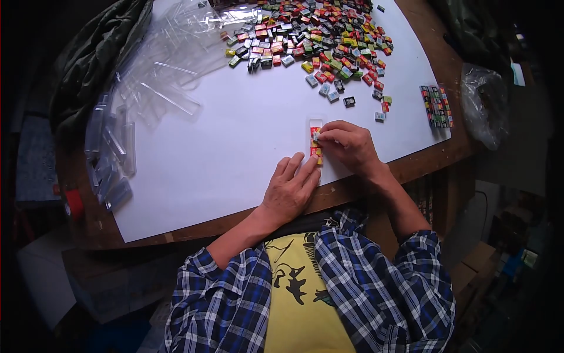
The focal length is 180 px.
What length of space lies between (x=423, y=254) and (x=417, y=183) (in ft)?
1.736

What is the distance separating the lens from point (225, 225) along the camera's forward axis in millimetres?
380

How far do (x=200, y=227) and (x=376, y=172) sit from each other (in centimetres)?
38.9

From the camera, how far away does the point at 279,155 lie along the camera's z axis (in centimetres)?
36.5

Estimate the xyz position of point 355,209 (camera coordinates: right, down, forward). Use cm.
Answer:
(18.6, 7.8, 43.7)

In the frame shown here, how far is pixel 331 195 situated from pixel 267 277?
23.0 cm

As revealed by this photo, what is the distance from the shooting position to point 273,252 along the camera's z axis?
299 mm

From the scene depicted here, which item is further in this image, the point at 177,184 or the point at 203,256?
the point at 177,184

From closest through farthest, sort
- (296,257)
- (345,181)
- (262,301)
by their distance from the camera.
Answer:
1. (262,301)
2. (296,257)
3. (345,181)

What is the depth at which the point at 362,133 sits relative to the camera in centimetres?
28.5

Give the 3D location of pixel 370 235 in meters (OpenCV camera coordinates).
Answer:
(0.340, 0.221, 0.627)

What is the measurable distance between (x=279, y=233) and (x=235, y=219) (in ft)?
0.328

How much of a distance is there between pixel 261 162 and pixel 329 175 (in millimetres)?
145

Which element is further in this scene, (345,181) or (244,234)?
(345,181)

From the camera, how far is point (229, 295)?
0.713 feet

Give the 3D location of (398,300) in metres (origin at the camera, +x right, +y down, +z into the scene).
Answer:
(0.151, 0.158, 0.161)

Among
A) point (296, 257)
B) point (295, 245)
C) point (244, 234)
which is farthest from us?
point (244, 234)

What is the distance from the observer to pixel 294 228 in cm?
35.0

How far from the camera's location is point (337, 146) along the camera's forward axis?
321 mm

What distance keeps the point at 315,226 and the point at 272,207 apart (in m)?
0.098

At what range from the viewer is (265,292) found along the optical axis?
0.199 metres

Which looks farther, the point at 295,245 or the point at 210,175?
the point at 210,175

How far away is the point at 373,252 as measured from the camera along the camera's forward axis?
0.246m
